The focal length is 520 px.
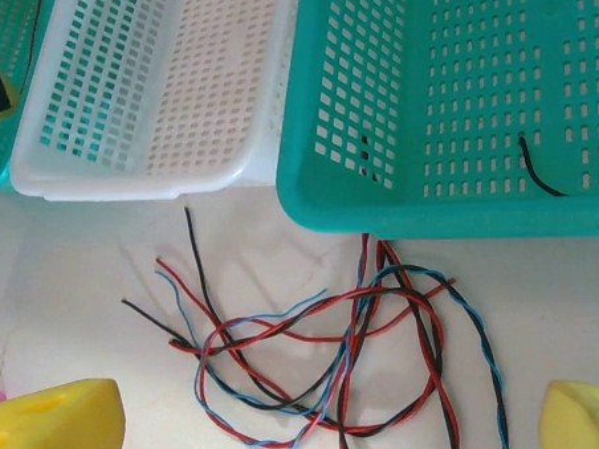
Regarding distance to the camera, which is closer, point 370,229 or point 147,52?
point 370,229

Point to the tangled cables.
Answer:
(346, 356)

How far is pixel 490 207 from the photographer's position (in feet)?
0.73

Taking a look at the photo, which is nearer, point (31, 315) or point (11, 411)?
point (11, 411)

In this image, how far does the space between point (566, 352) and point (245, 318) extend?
0.718ft

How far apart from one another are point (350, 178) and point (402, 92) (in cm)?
9.5

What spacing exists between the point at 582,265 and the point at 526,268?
0.100ft

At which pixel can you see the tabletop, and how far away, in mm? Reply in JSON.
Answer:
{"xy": [76, 260], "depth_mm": 537}

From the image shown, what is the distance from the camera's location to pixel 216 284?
431mm

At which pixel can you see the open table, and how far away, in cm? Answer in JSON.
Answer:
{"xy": [62, 286], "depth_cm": 53.8}

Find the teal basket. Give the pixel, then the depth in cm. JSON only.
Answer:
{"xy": [460, 48], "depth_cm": 36.3}

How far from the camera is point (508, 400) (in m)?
0.29

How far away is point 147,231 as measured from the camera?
492 mm

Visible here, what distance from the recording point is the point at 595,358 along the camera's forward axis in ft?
0.90

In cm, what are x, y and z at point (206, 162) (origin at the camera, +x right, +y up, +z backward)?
(-8.2, 5.5, -46.6)

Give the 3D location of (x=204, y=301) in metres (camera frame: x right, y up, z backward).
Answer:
(-0.077, -0.063, -0.433)

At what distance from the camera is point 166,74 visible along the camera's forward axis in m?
0.53

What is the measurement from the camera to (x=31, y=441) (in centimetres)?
7.2

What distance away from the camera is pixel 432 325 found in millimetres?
322

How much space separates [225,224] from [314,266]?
98 mm

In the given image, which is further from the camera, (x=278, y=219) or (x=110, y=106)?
(x=110, y=106)
